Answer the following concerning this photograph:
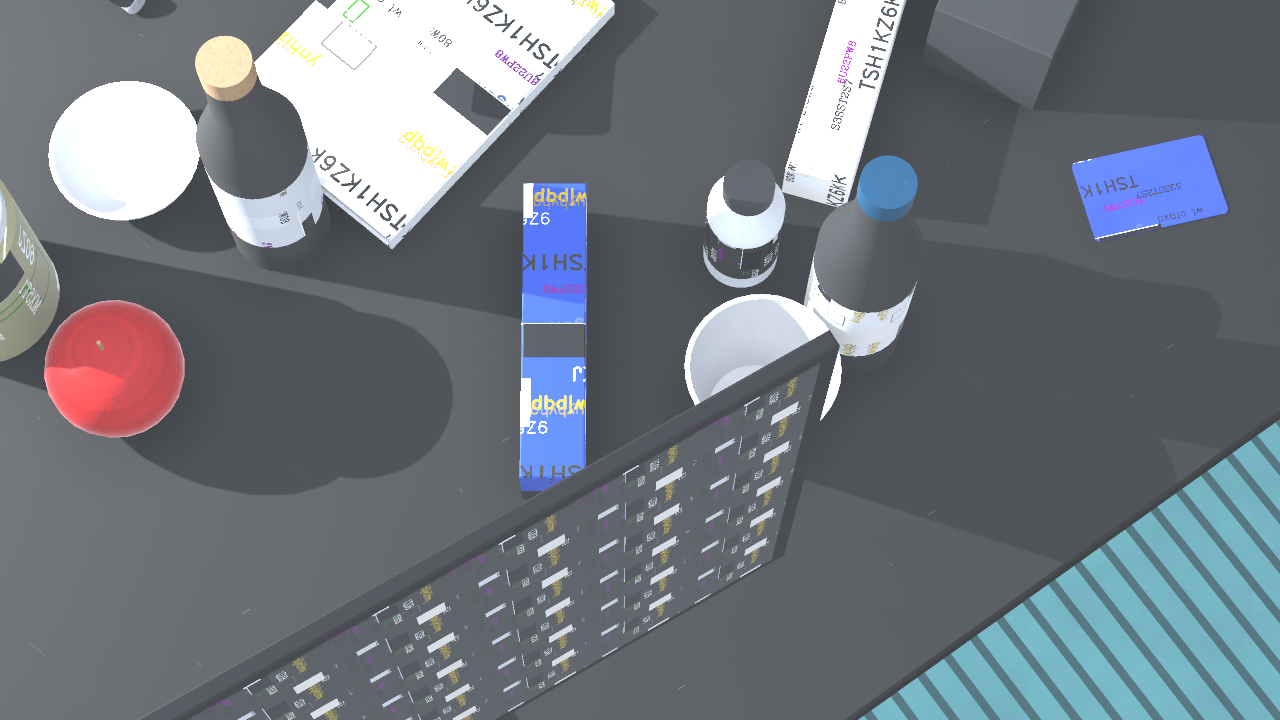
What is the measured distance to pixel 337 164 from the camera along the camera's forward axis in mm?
1484

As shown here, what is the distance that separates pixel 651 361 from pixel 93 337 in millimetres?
329

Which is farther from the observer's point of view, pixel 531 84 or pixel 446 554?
pixel 531 84

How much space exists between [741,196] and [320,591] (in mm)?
337

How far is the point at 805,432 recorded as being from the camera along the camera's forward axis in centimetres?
108.2

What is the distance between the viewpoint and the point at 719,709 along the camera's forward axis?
1.39 m

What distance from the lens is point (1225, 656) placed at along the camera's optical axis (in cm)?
229.8

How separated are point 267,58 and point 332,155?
79 mm

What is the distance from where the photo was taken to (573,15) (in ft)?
4.98

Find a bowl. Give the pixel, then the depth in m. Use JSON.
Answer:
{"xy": [124, 150], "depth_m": 1.497}

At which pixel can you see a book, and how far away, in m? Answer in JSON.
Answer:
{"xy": [416, 90], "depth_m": 1.500}

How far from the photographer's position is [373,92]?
4.921 ft

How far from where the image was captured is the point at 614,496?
39.11 inches

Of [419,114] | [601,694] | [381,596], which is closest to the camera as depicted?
[381,596]

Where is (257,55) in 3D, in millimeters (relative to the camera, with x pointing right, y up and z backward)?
(-241, 192, -1524)

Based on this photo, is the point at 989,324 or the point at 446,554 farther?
the point at 989,324

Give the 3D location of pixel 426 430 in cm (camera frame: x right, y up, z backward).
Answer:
(-12.8, -4.2, -144.5)

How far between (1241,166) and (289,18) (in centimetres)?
60.5

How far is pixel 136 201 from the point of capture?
1.49m
